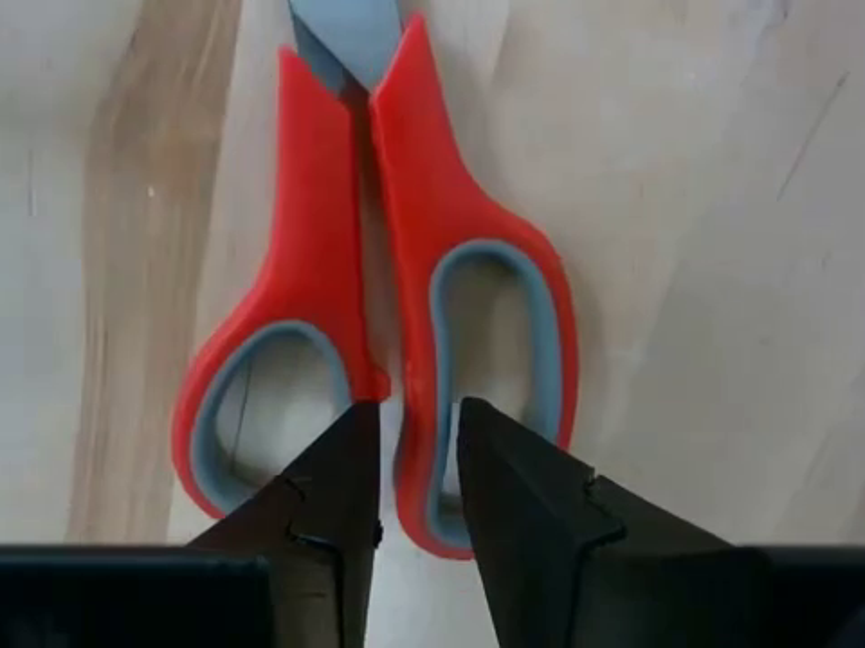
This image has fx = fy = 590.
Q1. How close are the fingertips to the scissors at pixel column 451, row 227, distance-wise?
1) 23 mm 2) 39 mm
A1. 2

